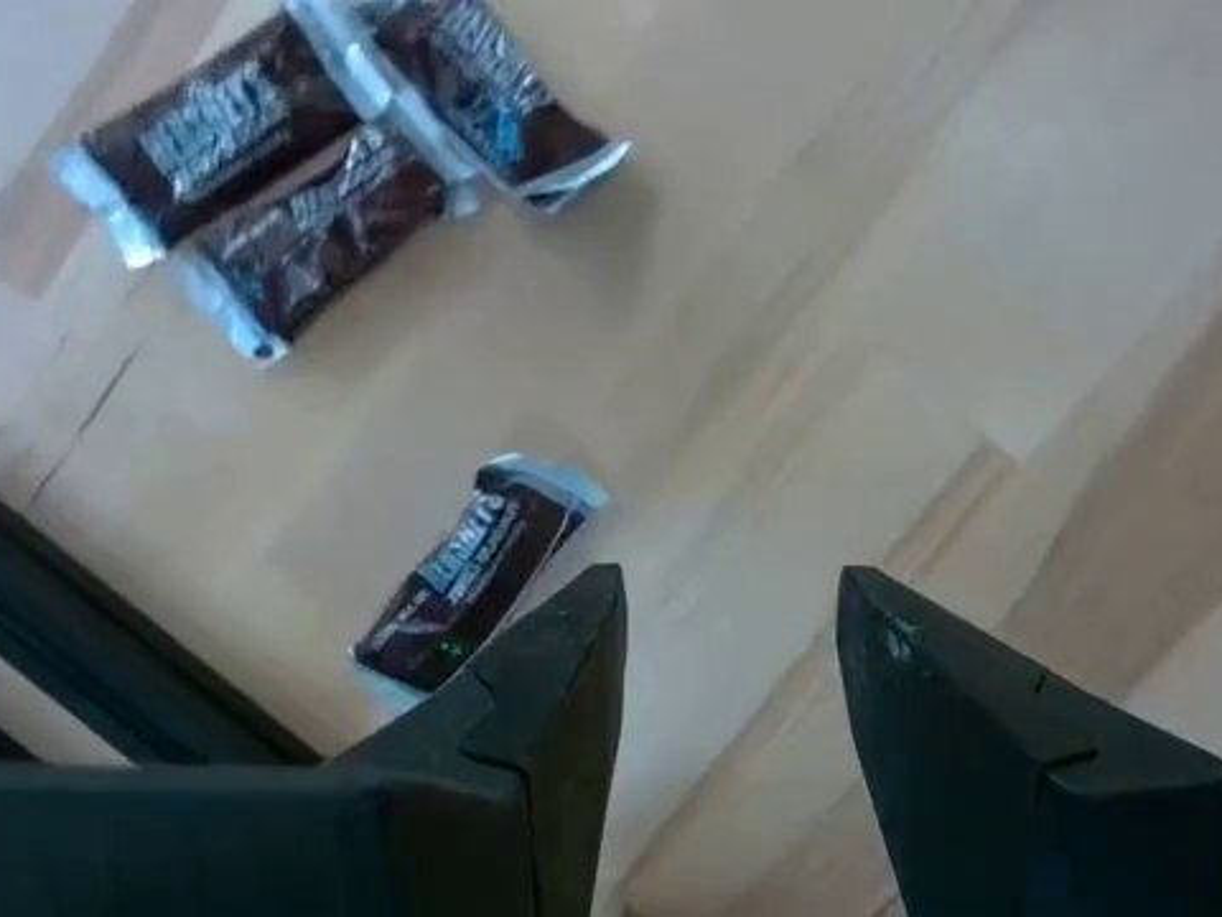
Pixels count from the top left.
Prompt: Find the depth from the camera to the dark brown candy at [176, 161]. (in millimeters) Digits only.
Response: 197

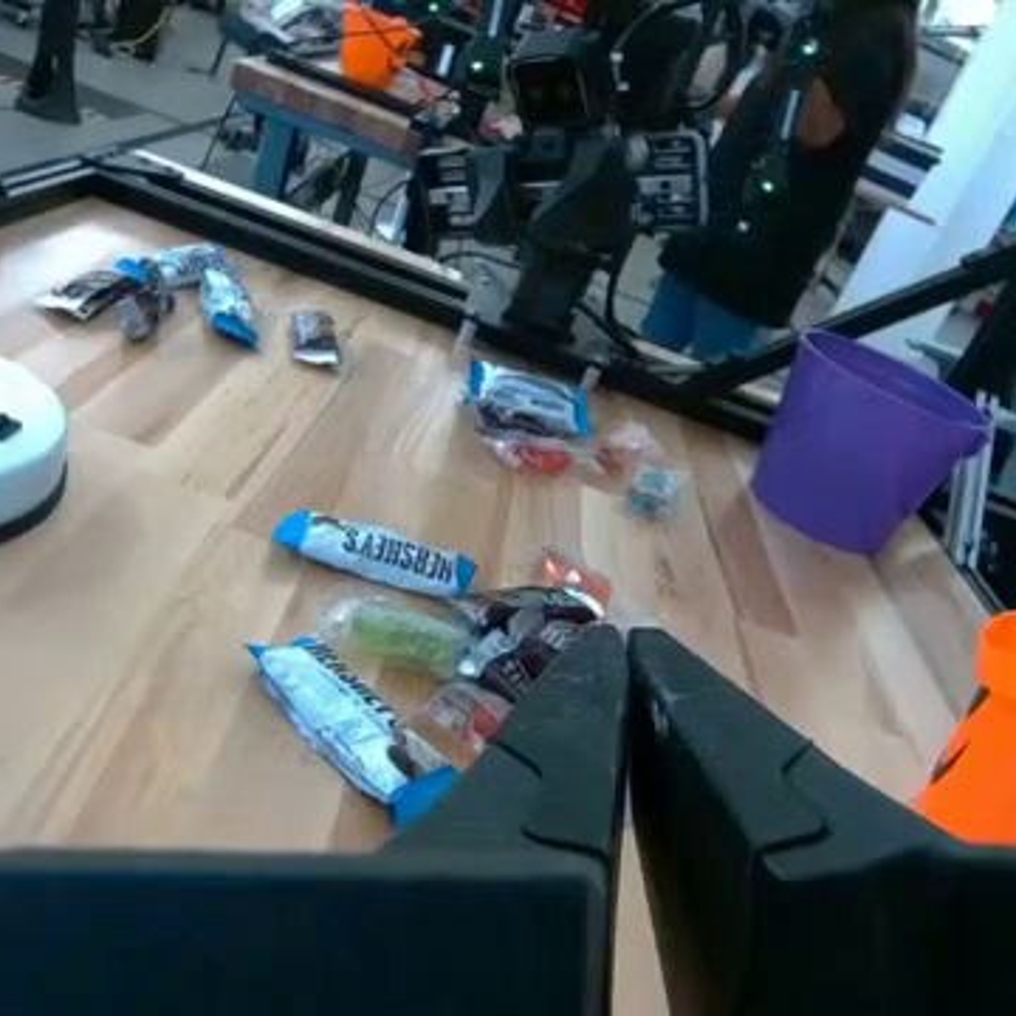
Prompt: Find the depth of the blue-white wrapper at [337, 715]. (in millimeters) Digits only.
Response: 322

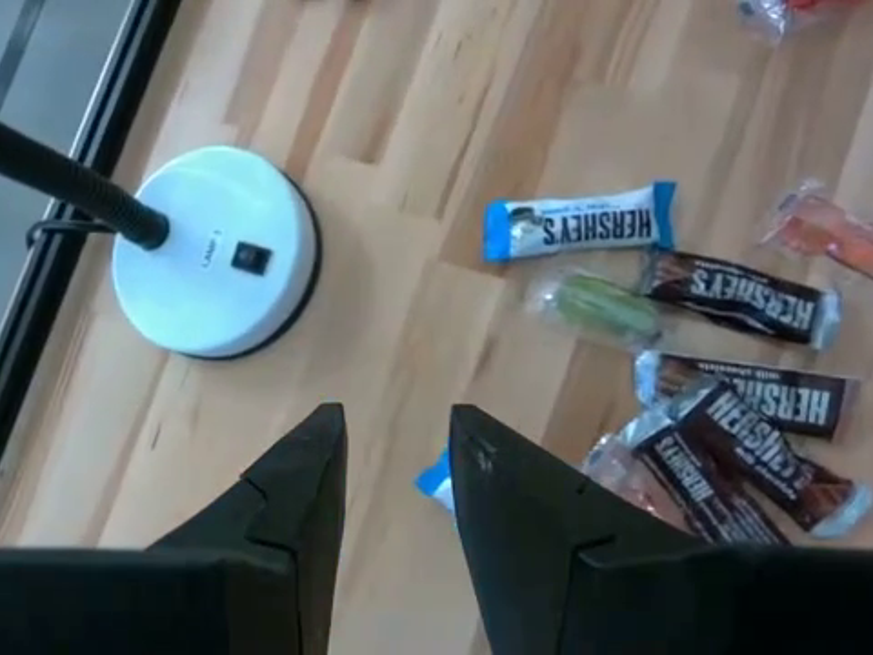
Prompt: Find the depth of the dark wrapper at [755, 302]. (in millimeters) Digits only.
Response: 268

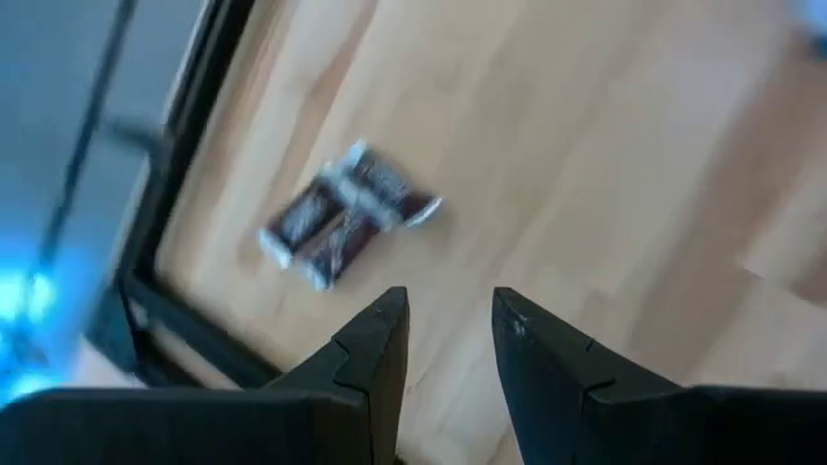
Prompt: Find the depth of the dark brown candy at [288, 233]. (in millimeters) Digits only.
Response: 302

